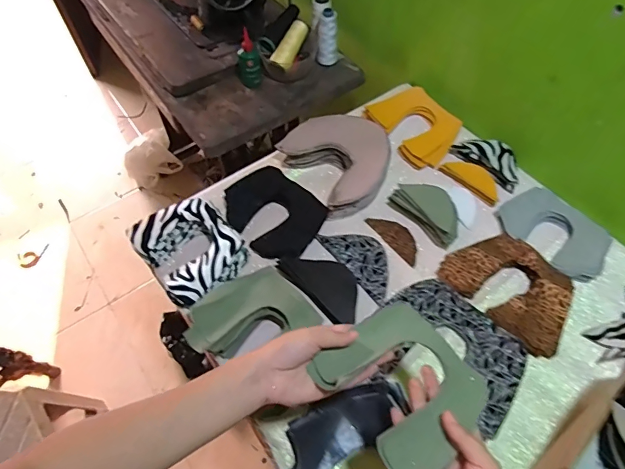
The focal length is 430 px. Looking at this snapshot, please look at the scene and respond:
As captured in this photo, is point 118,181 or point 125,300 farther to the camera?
point 118,181

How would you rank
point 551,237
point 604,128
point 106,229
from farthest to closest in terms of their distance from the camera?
point 106,229 > point 551,237 > point 604,128

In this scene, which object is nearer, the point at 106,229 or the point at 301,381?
the point at 301,381

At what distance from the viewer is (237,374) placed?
406 mm

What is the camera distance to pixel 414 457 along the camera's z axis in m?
0.386

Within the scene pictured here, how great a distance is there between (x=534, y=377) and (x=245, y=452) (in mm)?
846

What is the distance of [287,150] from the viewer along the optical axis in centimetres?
72.3

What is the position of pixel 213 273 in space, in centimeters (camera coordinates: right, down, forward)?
(-14.1, 5.6, 61.5)

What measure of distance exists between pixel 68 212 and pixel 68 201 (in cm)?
5.5

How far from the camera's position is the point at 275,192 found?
0.713 m

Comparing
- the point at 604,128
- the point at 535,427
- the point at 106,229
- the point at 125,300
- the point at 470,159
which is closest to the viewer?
the point at 535,427

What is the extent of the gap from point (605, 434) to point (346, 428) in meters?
0.283

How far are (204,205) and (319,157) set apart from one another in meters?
0.215

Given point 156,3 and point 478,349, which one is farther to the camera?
point 156,3

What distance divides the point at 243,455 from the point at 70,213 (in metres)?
1.050

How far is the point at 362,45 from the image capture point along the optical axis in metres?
0.950

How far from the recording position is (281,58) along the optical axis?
0.859 metres

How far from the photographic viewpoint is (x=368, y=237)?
68.6 cm

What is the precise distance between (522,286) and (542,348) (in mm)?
97

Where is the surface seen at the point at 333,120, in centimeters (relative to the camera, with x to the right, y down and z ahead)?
(3.7, -20.5, 76.5)

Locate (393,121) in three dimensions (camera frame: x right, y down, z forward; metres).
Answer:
(0.152, -0.213, 0.807)

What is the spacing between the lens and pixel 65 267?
1467mm

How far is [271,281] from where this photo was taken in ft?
1.936
